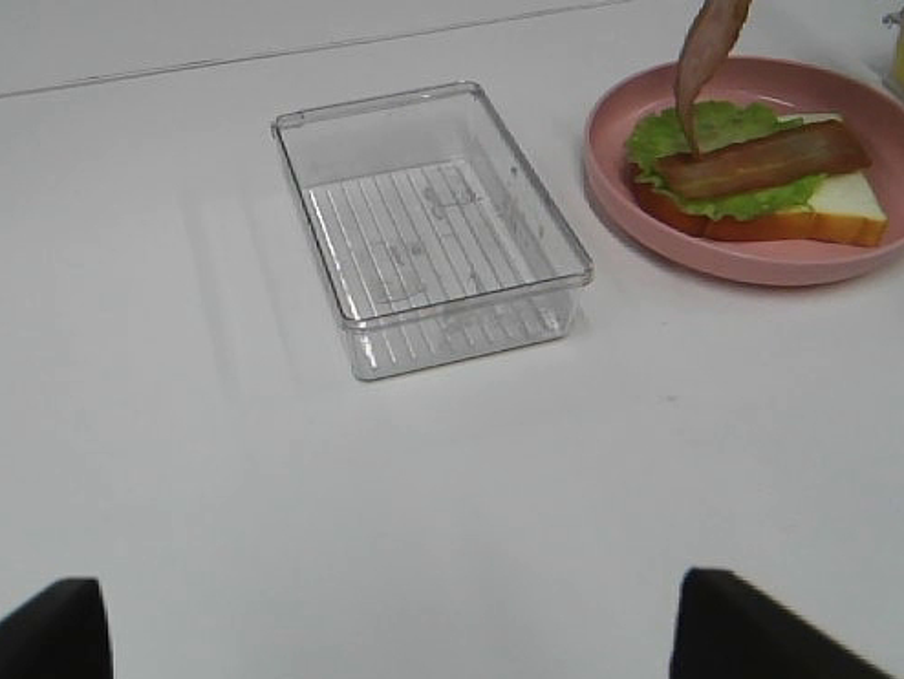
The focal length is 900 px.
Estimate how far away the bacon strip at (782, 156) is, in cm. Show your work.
Actual size ~ 11.9 cm
Edge pixels: (665, 178), (858, 142)
Apparent size = sqrt((858 - 665)**2 + (178 - 142)**2) = 196 px
Distance = focal length * actual size / apparent size = 900 * 11.9 / 196 = 54.6 cm
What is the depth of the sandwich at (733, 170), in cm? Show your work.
Actual size ~ 13.5 cm
Edge pixels: (631, 167), (867, 176)
Apparent size = sqrt((867 - 631)**2 + (176 - 167)**2) = 236 px
Distance = focal length * actual size / apparent size = 900 * 13.5 / 236 = 51.5 cm
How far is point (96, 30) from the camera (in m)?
0.714
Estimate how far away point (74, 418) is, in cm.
46.0
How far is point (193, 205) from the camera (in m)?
0.571
